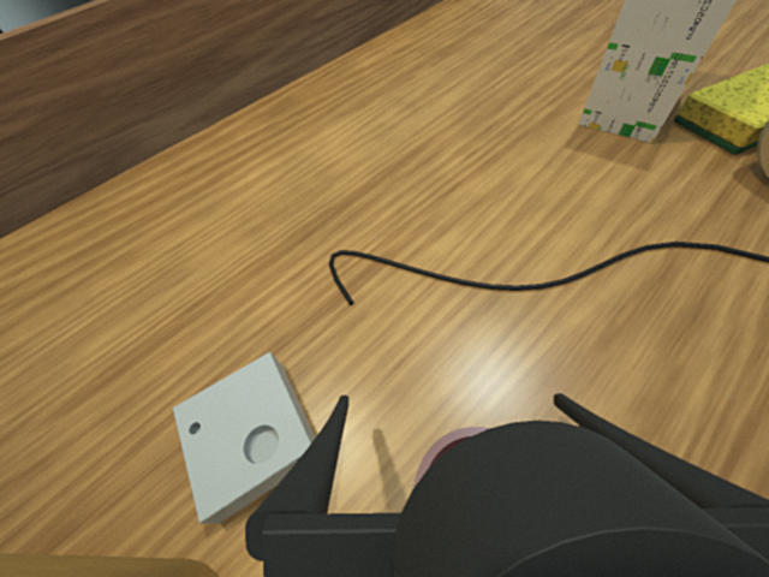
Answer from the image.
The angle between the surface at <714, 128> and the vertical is 4 degrees.
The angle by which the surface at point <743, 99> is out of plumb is 90 degrees.
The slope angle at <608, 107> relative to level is 90 degrees.
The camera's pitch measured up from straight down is 34 degrees.
